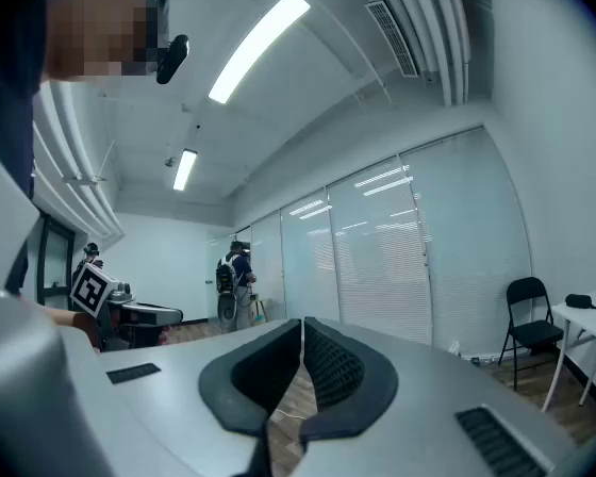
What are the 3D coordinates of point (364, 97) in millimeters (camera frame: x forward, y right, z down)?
(2005, 1067, -2321)

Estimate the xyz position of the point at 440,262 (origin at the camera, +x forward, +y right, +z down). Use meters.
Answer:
(1.300, 1.449, 0.246)

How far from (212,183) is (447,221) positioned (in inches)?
187.64

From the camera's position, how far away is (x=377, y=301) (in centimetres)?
172.2

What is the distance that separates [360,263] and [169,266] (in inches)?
160.15

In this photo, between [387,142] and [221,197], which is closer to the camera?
[387,142]

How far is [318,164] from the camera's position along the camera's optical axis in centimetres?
258.8

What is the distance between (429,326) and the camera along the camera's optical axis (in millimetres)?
1267

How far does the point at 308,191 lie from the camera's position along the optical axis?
106.00 inches

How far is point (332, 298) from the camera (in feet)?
7.103

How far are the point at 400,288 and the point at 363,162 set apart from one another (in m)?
1.701

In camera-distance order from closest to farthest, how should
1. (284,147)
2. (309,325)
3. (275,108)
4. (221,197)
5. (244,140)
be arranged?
(309,325), (275,108), (244,140), (284,147), (221,197)

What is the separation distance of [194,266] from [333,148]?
4.053 metres

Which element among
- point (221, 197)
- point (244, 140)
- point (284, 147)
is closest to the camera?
point (244, 140)

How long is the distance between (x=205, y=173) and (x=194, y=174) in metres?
0.288

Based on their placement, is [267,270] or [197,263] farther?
[197,263]

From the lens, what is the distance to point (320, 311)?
2.271m

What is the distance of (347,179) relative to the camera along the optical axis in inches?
86.33

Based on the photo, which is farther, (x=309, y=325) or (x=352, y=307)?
(x=352, y=307)

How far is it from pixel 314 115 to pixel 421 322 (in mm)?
3270

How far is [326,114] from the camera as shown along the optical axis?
2405mm

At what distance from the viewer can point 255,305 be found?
3.094 metres

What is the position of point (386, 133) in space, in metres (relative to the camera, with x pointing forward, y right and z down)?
(1.783, 1.199, -1.437)
